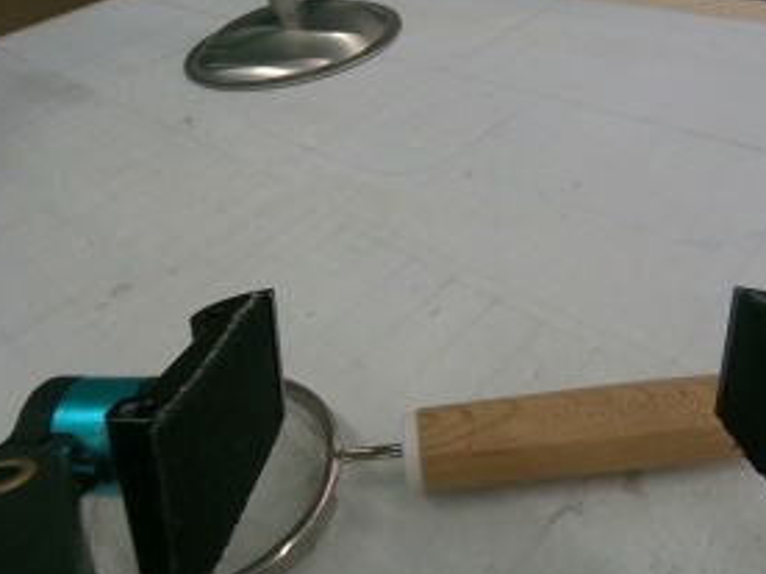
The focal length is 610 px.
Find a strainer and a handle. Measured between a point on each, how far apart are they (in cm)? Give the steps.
Strainer: at (267, 522), depth ≈ 15.4 cm
Handle: at (573, 431), depth ≈ 14.3 cm
Difference in the image plane ≈ 8.0 cm
Depth difference = 15.4 - 14.3 = 1.1 cm
Distance = √(difference in the image plane² + depth difference²) = √(8.0² + 1.1²) = 8.1 cm
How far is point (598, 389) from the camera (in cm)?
15.1
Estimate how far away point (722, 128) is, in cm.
26.0
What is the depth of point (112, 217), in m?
0.275
